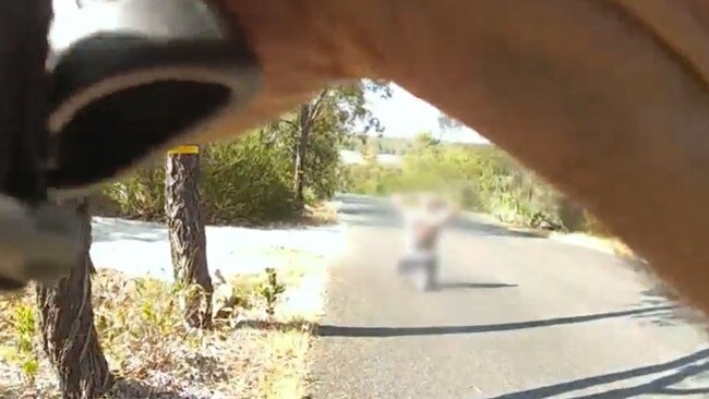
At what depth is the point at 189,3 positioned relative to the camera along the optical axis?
0.21 metres

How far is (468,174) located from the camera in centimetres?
77

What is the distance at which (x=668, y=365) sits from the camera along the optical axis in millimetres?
2107

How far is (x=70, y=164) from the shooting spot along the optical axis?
225 millimetres

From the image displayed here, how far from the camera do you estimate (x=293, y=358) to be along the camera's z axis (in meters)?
2.61

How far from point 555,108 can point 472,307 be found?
2590 millimetres

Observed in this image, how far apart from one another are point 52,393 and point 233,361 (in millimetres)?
644

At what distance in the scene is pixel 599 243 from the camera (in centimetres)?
29

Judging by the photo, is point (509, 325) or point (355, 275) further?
point (355, 275)

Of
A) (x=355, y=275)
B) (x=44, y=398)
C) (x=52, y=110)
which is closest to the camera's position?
(x=52, y=110)

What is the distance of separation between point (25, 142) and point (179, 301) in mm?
2434

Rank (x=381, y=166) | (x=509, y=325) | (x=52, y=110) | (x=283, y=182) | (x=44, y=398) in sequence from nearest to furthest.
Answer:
(x=52, y=110) → (x=381, y=166) → (x=44, y=398) → (x=509, y=325) → (x=283, y=182)

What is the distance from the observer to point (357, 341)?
2705mm

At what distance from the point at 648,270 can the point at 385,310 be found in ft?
8.73

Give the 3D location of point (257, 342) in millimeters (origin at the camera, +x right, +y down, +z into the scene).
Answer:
(-274, 407, 2729)

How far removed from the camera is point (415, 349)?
262 cm

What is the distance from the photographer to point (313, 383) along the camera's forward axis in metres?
2.40

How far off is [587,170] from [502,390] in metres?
2.18

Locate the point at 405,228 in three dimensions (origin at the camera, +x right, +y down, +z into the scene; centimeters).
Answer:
(7, 4, 132)

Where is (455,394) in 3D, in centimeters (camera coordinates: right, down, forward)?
(25, 47, 234)

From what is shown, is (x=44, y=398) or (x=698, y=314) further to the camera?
(x=44, y=398)

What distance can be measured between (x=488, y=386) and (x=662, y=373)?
1.35 ft

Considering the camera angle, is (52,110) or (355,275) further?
(355,275)
